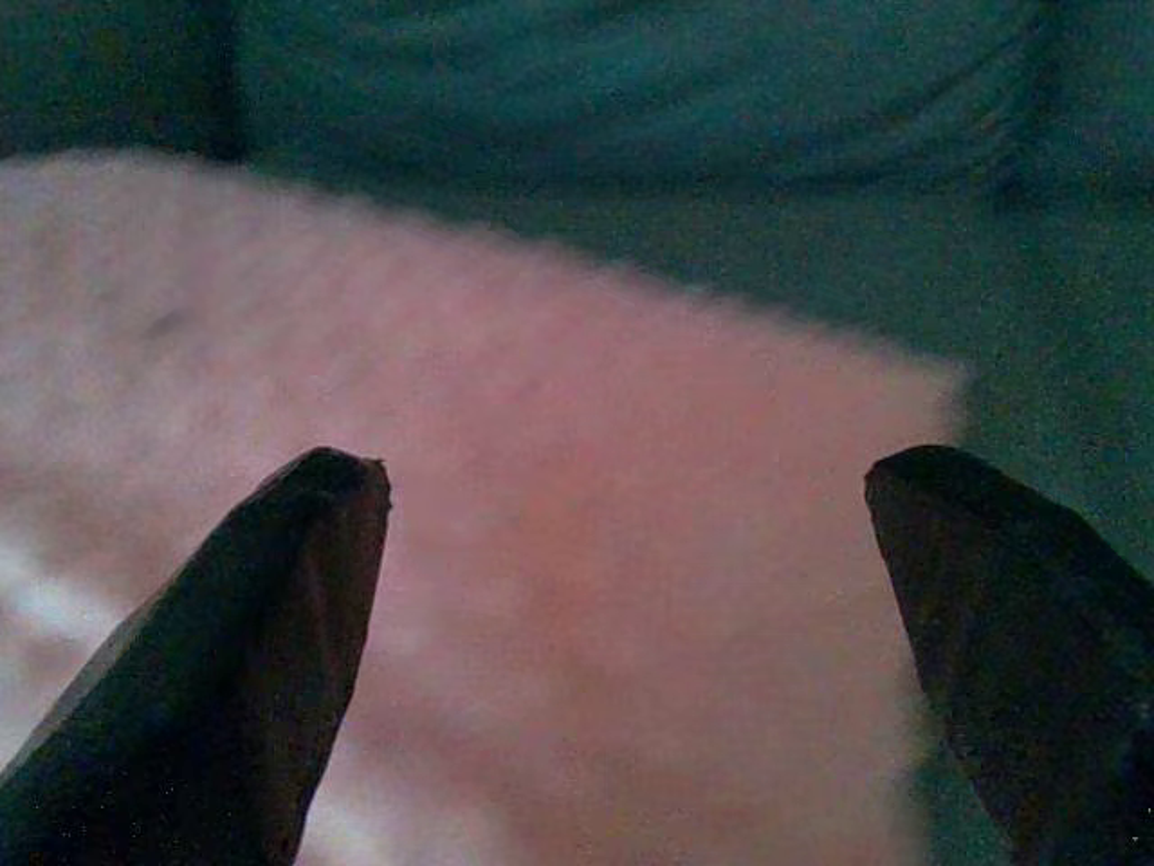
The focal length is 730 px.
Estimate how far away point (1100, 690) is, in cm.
6.2
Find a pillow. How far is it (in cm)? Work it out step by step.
Position in the image: (502, 91)
Endpoints: (244, 93), (1032, 93)
Size in the image = 1032 - 244 = 788 px
Actual size ≈ 43.7 cm
Distance from the camera = focal length × actual size / size in the image = 730 × 43.7 / 788 = 40.5 cm
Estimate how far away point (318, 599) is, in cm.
7.2
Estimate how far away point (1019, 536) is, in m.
0.072
